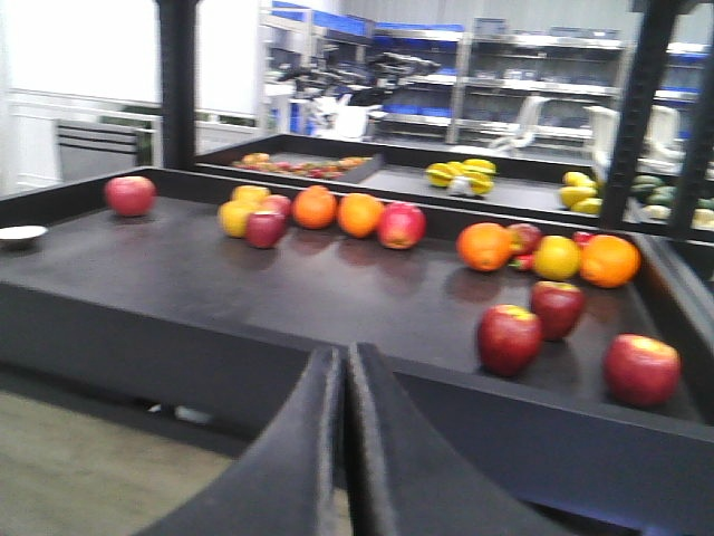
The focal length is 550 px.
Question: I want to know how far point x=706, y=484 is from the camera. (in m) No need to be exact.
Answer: 0.48 m from the camera.

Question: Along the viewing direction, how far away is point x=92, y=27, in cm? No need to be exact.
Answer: Maybe 219 cm.

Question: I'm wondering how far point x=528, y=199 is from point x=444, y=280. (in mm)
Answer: It comes to 774 mm.

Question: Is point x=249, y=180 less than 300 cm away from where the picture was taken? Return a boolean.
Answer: true

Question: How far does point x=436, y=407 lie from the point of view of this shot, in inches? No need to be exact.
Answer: Roughly 21 in from the viewpoint.

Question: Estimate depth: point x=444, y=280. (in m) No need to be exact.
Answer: About 0.98 m from the camera.

